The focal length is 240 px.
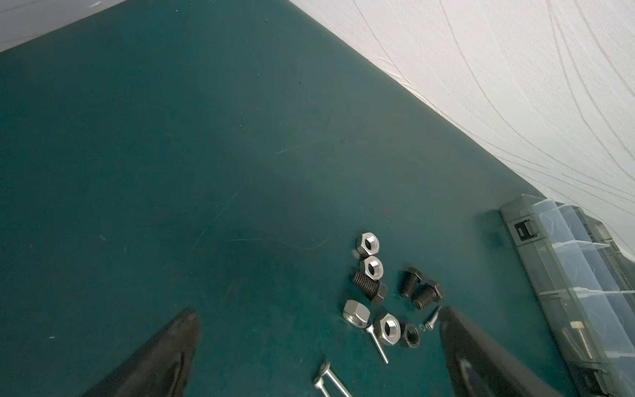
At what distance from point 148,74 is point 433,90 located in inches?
19.48

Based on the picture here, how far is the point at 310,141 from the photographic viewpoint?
32.1 centimetres

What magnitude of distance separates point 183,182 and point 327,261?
6.33 inches

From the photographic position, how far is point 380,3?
422mm

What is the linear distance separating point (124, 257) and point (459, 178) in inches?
18.83

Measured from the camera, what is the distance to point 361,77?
442 millimetres

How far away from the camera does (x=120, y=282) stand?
185 mm

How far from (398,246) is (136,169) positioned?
29.2 cm

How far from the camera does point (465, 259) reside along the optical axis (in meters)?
0.356

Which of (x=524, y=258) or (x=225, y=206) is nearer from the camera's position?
(x=225, y=206)

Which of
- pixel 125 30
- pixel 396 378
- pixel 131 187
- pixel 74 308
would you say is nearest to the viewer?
pixel 74 308

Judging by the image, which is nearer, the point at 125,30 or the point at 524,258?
the point at 125,30

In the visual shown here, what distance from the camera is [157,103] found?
0.828 ft

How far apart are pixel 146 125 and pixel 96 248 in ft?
0.379

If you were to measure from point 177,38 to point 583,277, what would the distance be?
64.1 centimetres

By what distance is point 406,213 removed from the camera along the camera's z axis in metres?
0.343

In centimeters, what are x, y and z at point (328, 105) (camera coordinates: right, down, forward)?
(1.7, -13.4, 36.9)

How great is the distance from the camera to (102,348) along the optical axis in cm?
16.8

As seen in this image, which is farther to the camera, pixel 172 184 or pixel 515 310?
pixel 515 310

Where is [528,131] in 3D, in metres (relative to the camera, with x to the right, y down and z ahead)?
(0.427, -0.129, 0.490)

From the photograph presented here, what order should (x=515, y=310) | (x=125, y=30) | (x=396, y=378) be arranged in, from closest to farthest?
(x=396, y=378) → (x=125, y=30) → (x=515, y=310)

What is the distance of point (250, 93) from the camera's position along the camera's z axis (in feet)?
1.025

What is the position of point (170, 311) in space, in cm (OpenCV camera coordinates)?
(-11.2, 8.0, 19.1)
